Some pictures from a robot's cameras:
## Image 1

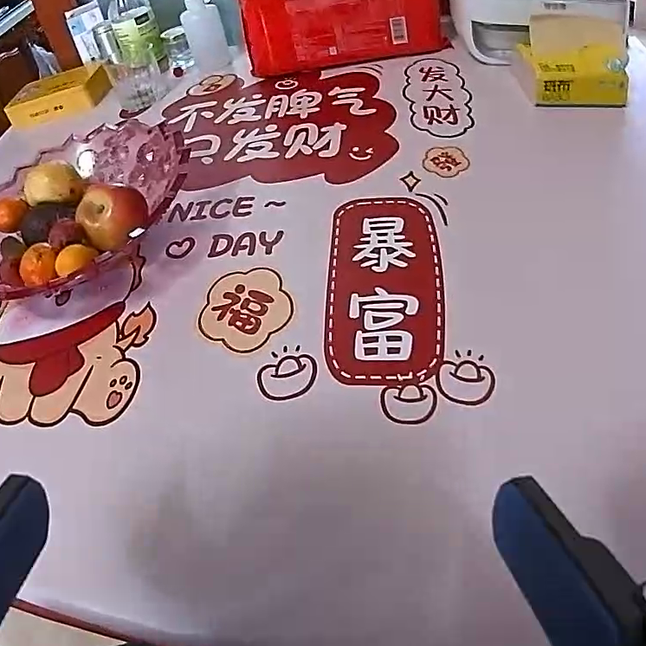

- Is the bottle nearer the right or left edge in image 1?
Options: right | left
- left
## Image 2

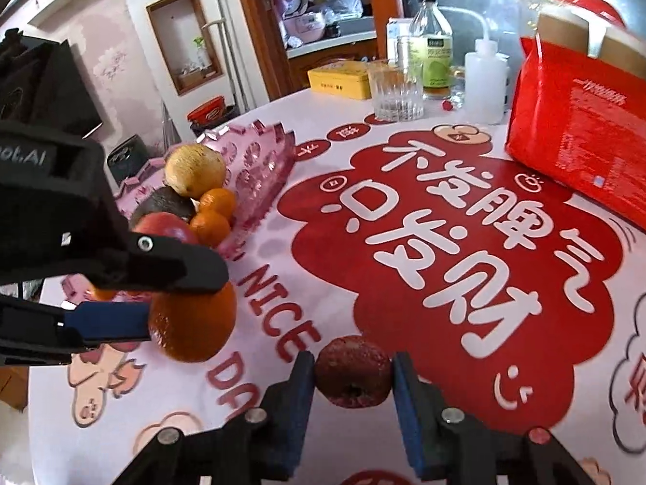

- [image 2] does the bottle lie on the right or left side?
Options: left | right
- right
